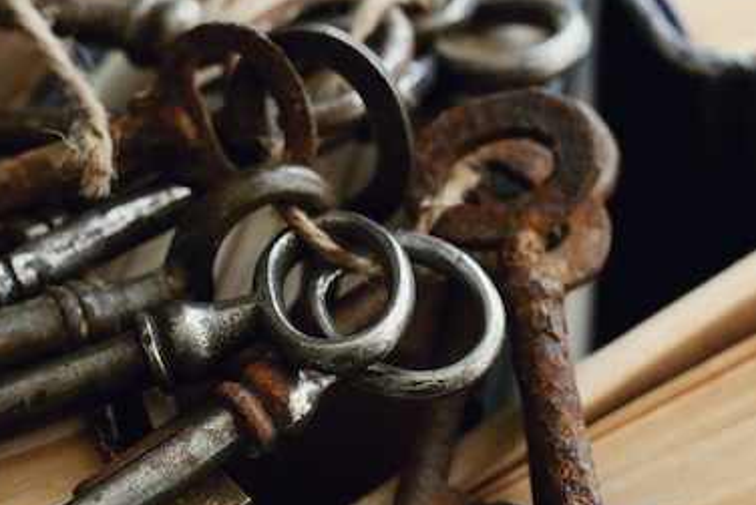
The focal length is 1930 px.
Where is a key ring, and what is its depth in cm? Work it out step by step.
Pixel: (451, 371)
Opposite edges: (352, 379), (491, 282)
Apparent span = √((491 - 352)² + (379 - 282)²) = 169 px
Actual span ≈ 2.5 cm
Distance from the camera = focal length · actual span / apparent span = 1930 · 2.5 / 169 = 28.6 cm
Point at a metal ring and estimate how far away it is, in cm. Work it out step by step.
Pixel: (374, 103)
Opposite edges: (320, 23), (403, 200)
Apparent span = √((403 - 320)² + (200 - 23)²) = 195 px
Actual span ≈ 3.1 cm
Distance from the camera = focal length · actual span / apparent span = 1930 · 3.1 / 195 = 30.7 cm
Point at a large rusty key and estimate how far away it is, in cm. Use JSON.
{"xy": [543, 373], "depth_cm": 29.4}
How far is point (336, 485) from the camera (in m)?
0.351
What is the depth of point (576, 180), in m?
0.310
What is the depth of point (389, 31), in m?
0.341
